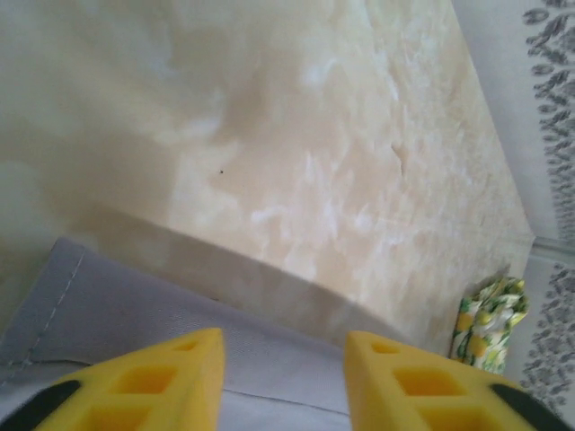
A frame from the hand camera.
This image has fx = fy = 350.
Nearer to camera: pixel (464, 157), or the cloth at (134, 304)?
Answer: The cloth at (134, 304)
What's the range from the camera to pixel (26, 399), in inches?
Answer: 4 inches
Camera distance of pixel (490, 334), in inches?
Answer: 15 inches
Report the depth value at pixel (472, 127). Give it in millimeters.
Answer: 311 millimeters
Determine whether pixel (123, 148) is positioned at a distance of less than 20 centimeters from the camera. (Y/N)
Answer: Y
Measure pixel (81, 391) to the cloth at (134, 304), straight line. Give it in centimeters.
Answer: 5 centimeters
